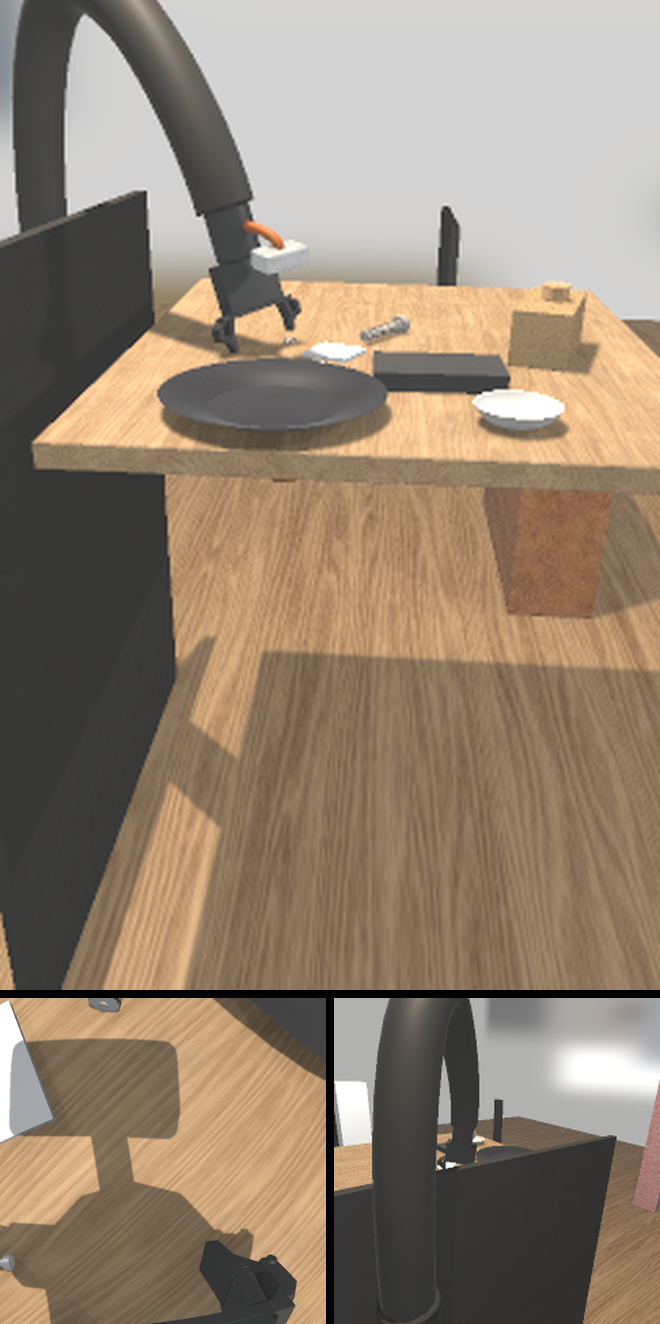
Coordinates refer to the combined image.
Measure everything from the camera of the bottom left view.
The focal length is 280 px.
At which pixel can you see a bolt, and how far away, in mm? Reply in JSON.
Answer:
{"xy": [6, 1262], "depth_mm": 100}

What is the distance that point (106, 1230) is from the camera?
0.376 ft

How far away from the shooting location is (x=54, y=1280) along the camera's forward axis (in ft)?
0.364

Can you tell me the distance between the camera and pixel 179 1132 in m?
0.119

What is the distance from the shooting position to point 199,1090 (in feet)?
0.395

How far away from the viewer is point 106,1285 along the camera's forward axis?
115 mm

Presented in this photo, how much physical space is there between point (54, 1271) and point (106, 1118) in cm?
7.3

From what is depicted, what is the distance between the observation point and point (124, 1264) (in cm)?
11.6

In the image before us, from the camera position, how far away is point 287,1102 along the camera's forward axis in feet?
0.423

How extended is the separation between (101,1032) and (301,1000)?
11.0 centimetres

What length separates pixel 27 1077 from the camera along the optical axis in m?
0.102

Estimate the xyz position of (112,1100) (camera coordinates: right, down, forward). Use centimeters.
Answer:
(-2.1, -2.6, 11.4)

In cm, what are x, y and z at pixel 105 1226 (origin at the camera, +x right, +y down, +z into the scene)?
(-2.4, 2.8, 11.5)
